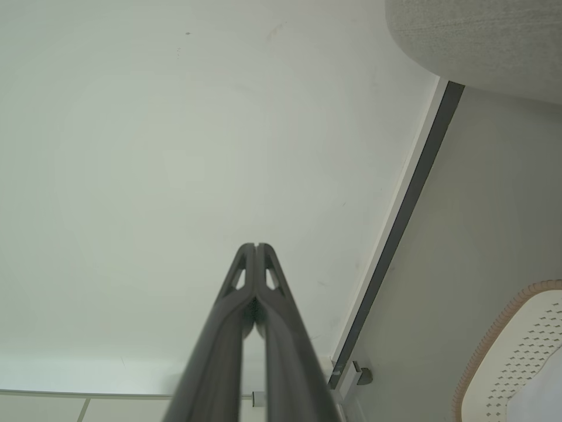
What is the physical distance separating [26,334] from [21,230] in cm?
43.0

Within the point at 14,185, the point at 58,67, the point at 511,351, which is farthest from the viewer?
the point at 14,185

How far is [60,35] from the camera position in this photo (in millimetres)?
515

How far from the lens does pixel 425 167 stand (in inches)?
29.39

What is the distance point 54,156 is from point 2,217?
0.241 m

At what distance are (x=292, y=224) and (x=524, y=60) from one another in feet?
1.955

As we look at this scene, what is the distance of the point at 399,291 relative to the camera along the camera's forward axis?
828 millimetres

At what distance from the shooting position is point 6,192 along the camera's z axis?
629 mm

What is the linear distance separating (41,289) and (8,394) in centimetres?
56.3

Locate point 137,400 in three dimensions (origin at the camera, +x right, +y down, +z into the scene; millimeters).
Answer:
(-529, 700, 953)

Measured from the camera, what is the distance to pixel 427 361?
2.258 ft

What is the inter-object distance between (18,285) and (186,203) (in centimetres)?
58.4

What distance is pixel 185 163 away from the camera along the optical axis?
0.663 m

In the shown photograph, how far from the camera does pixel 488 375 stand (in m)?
0.408

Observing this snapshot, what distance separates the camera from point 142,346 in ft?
3.053

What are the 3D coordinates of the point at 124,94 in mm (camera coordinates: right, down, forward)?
(-322, -241, 578)

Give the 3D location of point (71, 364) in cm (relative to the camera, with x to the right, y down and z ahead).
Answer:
(-76.4, 55.5, 92.4)

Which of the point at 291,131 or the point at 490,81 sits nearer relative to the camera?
the point at 490,81

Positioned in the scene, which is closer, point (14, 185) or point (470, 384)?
point (470, 384)

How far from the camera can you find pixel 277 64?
594mm

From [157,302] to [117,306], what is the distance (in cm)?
12.8

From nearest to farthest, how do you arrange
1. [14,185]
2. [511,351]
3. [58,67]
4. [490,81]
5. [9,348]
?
[490,81] < [511,351] < [58,67] < [14,185] < [9,348]

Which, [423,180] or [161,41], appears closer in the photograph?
[161,41]
